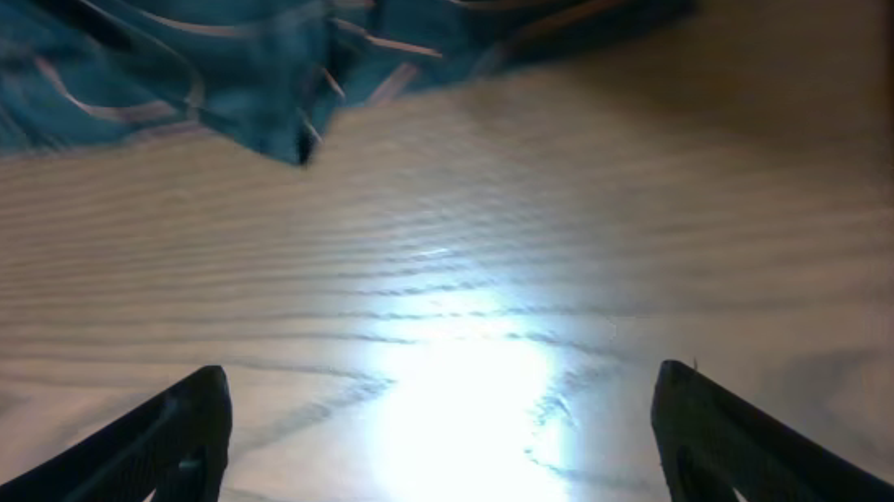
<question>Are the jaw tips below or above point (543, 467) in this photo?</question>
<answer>above</answer>
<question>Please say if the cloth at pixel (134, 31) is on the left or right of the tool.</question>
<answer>left</answer>
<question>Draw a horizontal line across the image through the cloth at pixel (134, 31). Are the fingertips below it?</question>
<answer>yes</answer>
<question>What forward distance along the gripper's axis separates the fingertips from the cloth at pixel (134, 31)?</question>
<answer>14.1 cm</answer>
